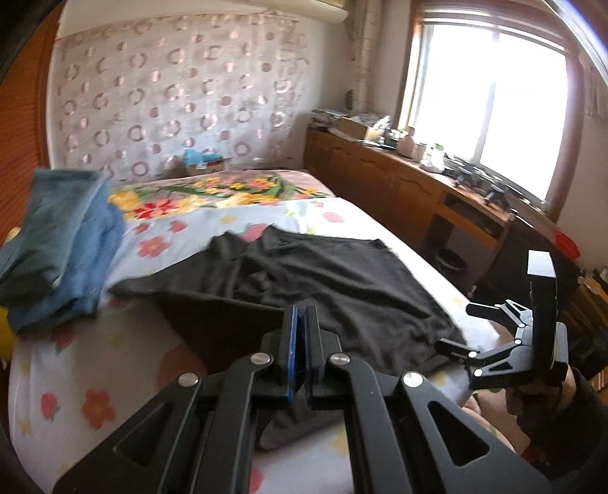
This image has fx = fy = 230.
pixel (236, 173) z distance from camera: 134.6 cm
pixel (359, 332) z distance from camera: 23.6 cm
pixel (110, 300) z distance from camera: 21.4 cm
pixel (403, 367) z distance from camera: 20.4 cm
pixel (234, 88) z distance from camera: 153.4 cm
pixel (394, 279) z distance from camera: 32.7 cm
